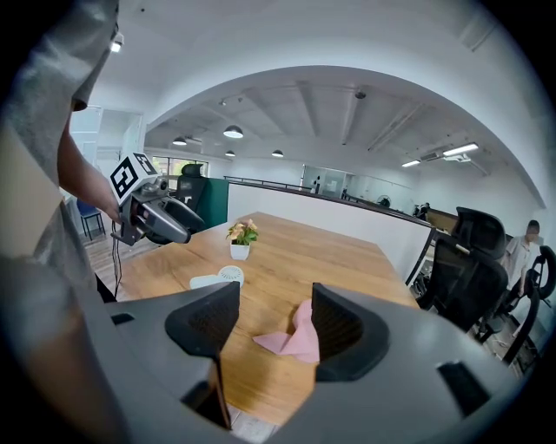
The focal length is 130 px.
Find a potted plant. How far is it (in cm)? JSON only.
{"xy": [244, 233], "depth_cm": 44.0}
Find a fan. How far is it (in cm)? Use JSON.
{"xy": [383, 201], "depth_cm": 216.9}
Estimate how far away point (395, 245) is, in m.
0.81
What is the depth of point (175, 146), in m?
3.98
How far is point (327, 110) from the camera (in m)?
3.25
